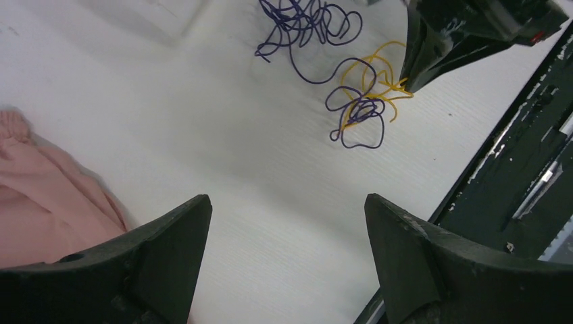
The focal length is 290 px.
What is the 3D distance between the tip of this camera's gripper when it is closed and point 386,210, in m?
0.052

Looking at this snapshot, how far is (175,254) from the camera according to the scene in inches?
4.01

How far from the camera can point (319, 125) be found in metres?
0.289

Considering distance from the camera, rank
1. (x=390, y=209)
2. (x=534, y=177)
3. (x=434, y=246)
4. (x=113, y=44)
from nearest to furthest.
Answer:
(x=434, y=246)
(x=390, y=209)
(x=113, y=44)
(x=534, y=177)

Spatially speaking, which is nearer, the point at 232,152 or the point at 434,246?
the point at 434,246

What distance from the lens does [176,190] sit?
29.9cm

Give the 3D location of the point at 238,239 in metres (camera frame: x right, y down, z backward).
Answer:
(-0.056, 0.081, -0.308)

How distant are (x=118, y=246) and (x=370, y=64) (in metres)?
0.261

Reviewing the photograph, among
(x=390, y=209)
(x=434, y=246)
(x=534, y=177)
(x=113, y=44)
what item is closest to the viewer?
(x=434, y=246)

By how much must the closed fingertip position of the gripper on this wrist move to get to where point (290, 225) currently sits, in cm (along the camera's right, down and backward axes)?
(0.1, 4.7, -15.7)

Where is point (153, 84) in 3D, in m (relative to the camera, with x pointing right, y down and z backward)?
(-0.133, -0.076, -0.281)

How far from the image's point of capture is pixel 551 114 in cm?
28.8

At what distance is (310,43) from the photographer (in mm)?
275

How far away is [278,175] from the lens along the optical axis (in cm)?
29.7

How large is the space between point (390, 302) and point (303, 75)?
0.219 m

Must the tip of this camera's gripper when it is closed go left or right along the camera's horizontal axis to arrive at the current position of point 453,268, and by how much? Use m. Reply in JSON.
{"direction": "right", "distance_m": 0.040}

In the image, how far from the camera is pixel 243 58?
0.910 ft

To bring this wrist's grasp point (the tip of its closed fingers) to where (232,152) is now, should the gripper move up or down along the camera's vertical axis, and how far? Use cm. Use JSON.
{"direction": "up", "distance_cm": 2.9}

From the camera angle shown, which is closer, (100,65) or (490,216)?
(100,65)

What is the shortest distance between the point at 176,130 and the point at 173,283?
0.215 m

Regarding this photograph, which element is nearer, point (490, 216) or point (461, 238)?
point (461, 238)

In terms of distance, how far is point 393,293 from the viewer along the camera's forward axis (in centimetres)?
10.8

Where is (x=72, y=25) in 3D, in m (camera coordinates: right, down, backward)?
(-0.205, -0.129, -0.272)

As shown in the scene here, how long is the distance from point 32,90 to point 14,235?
13.8 cm

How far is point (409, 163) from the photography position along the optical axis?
296mm

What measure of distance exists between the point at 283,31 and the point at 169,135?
149 mm

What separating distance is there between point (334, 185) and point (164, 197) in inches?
6.88
